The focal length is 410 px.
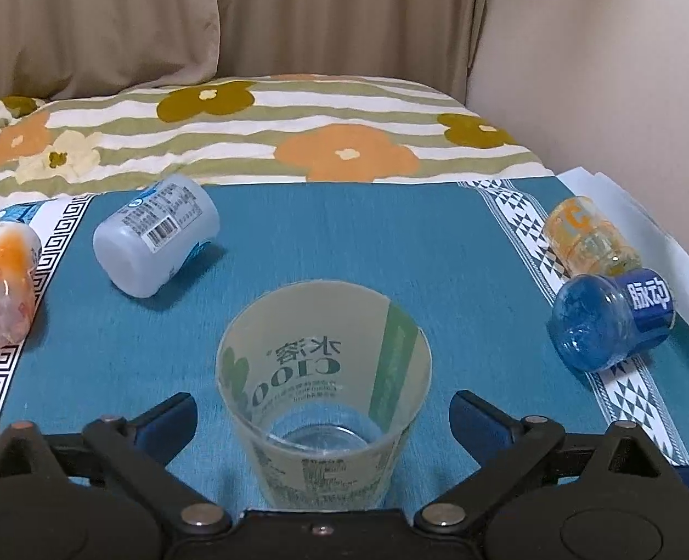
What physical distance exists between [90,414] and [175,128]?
2.776 ft

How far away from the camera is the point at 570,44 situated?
0.821m

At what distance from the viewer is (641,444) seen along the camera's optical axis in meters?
0.075

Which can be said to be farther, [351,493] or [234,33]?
[234,33]

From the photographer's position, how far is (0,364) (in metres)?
0.202

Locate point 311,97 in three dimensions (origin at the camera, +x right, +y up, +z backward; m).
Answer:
(-0.081, 0.484, -1.007)

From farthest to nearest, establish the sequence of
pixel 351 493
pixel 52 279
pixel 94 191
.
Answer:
pixel 94 191 → pixel 52 279 → pixel 351 493

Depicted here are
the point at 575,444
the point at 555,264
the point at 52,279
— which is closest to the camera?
the point at 575,444

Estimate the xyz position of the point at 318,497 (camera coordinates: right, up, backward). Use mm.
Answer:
(-7, -65, -111)

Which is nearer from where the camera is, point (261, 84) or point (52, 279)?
point (52, 279)

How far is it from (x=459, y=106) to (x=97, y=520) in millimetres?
1292

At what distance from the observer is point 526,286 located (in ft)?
1.006

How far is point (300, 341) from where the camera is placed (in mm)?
146

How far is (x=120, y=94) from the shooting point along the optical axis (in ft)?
3.312

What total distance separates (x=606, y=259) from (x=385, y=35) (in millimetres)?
1313

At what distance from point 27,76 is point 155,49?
53.7 cm

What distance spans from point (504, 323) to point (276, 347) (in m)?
0.192

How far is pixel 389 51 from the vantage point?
1313 millimetres

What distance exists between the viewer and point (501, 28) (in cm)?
107.1

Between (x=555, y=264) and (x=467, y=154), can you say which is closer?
(x=555, y=264)

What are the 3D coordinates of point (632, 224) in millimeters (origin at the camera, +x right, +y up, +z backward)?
(303, 63, -349)

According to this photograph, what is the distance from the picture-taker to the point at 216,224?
0.922 ft

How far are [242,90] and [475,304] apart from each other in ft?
3.155
